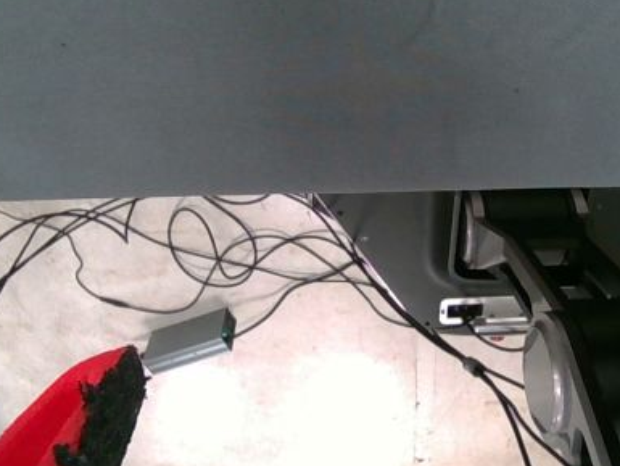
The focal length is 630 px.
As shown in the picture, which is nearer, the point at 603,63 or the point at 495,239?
the point at 603,63

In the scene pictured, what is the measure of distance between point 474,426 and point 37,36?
156.4 cm

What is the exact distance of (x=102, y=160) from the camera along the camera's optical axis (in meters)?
0.239

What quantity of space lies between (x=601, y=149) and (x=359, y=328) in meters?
1.189

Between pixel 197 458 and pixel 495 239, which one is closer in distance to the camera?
pixel 495 239

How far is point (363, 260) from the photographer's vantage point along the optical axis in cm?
94.6

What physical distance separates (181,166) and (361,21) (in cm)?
8.6

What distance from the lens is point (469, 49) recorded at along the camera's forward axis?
21.0 cm

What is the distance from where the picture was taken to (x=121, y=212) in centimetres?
125.6

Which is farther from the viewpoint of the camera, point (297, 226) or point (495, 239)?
point (297, 226)

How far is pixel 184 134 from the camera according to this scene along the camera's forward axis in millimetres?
232

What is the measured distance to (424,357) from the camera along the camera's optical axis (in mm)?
1439

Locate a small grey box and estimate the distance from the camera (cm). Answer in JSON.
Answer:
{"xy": [189, 339], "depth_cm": 137.4}

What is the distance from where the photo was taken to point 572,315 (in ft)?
1.770

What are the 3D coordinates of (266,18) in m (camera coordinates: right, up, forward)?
(-0.014, 0.070, 0.206)

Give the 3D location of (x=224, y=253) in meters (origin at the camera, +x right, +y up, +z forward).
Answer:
(-0.174, -0.043, 1.307)

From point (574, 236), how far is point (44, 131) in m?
0.714

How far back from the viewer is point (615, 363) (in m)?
0.506
